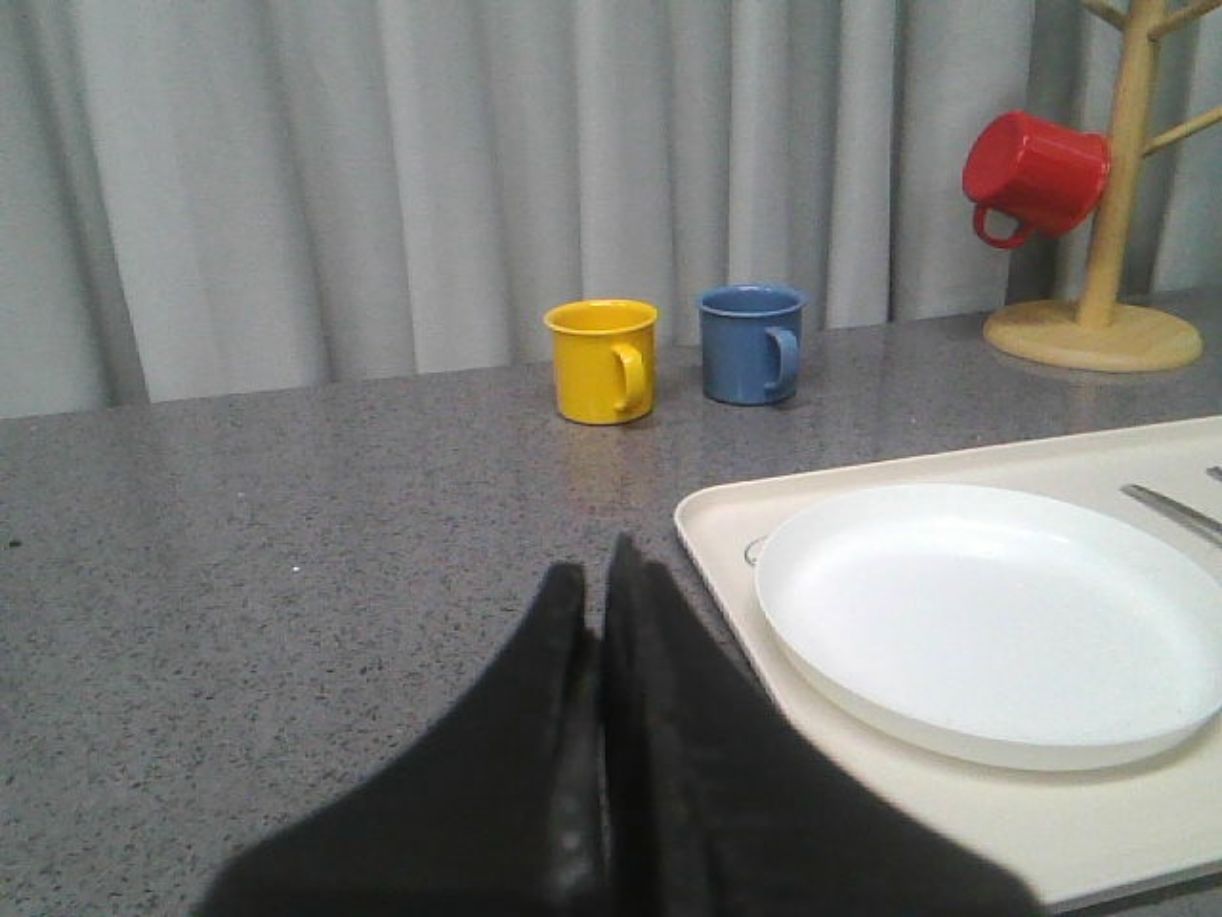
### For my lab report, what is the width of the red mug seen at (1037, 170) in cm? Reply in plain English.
Just about 10.0 centimetres.

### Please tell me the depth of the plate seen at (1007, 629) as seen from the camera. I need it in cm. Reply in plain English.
The depth is 39.6 centimetres.

